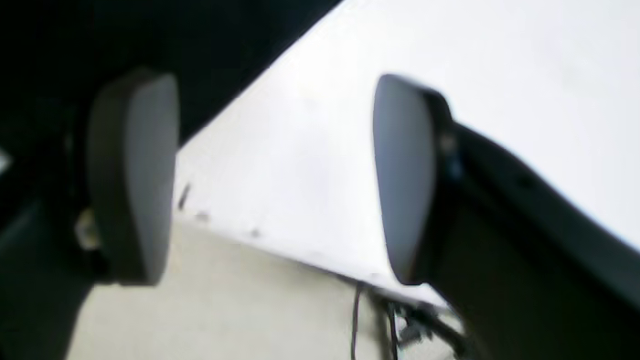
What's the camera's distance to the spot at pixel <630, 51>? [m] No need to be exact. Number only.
0.18

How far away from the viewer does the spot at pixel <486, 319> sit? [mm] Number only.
82

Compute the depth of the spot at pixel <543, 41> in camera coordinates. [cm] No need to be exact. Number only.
17

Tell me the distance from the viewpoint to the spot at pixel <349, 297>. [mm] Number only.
983

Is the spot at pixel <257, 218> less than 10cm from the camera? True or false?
false

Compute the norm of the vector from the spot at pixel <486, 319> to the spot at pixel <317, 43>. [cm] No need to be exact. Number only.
9

